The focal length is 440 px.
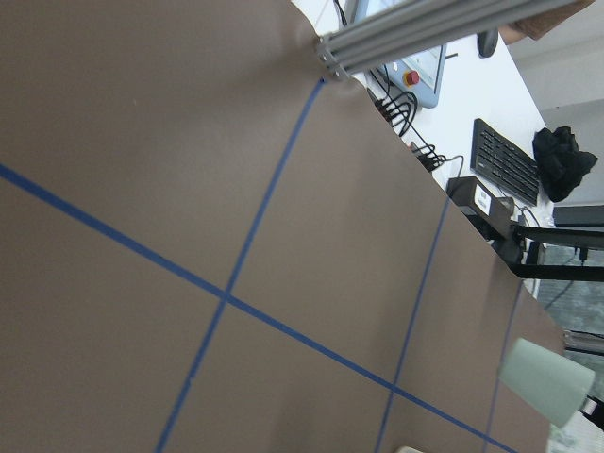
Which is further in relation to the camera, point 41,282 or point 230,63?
point 230,63

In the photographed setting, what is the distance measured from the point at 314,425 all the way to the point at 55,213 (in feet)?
1.360

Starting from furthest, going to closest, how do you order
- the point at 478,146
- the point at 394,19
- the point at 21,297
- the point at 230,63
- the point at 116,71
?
the point at 478,146, the point at 230,63, the point at 394,19, the point at 116,71, the point at 21,297

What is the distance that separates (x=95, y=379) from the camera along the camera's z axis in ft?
1.402

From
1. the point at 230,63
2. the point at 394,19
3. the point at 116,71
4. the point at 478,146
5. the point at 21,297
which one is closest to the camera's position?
the point at 21,297

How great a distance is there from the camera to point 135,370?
0.454 metres

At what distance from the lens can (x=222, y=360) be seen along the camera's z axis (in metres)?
0.518

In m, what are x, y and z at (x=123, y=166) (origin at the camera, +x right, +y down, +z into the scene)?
(-0.190, -0.066, 0.467)

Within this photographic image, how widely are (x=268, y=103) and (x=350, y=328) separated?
342mm

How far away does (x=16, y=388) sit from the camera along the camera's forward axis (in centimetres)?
38.6

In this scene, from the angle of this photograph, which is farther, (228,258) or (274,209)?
(274,209)

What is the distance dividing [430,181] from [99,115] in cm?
56.7

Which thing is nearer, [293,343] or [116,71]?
[116,71]

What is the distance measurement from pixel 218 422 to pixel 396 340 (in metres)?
0.322

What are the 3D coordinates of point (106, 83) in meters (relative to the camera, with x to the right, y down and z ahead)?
(-0.208, -0.154, 0.465)

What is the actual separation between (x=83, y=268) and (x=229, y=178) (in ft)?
0.643

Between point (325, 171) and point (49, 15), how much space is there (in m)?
0.374

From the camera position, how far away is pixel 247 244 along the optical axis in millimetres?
549

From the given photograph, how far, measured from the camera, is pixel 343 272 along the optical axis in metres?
0.649

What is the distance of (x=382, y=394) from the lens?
67.5 centimetres

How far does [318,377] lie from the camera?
60.3 centimetres

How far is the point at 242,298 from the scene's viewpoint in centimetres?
53.9

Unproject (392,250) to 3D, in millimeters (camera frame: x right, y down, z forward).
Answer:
(148, 36, 719)
